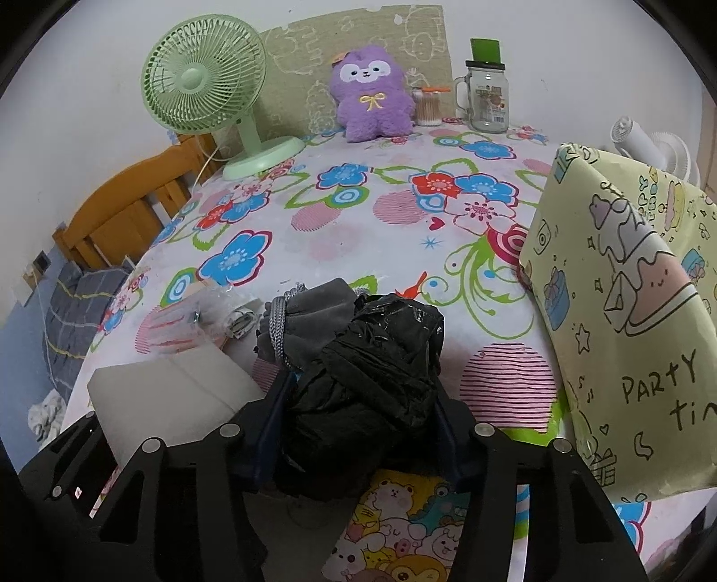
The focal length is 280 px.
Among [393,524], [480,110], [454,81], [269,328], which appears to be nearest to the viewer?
[393,524]

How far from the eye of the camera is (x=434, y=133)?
15.73 inches

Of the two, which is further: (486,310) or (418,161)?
(418,161)

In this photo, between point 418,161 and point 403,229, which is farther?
point 418,161

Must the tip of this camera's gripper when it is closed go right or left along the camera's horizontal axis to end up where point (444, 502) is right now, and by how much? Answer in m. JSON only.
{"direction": "right", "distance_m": 0.032}

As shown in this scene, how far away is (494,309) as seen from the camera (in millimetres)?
160

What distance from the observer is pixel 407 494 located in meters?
0.086

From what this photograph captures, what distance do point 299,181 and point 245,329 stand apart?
246 mm

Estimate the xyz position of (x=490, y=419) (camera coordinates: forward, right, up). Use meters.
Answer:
(0.119, 0.067, -0.057)

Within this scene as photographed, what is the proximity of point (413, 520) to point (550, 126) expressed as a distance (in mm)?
787

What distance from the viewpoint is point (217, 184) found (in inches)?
17.45

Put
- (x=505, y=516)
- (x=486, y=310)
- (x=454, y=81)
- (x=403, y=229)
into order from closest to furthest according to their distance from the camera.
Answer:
(x=505, y=516), (x=486, y=310), (x=403, y=229), (x=454, y=81)

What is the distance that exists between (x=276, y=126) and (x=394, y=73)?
291 mm

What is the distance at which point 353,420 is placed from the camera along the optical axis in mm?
87

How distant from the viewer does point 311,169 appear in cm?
36.9

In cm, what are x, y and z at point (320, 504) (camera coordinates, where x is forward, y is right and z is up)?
(10.8, -1.7, -9.6)

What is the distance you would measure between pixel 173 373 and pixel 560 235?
0.203 metres

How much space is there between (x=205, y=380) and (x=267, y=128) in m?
0.610

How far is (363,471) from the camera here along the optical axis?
0.087m

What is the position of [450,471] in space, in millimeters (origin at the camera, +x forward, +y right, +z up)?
(69, 28, -49)

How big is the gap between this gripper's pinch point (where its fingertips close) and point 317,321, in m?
0.036

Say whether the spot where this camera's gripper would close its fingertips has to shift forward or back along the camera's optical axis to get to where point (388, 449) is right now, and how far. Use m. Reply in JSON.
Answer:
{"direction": "back", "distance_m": 0.041}

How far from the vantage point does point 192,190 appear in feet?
2.013

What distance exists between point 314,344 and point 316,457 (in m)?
0.059

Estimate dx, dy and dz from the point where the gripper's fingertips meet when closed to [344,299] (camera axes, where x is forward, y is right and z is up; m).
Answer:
(0.016, -0.007, 0.040)

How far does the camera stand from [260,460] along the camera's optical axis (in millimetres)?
69

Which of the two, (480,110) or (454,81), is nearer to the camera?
(480,110)
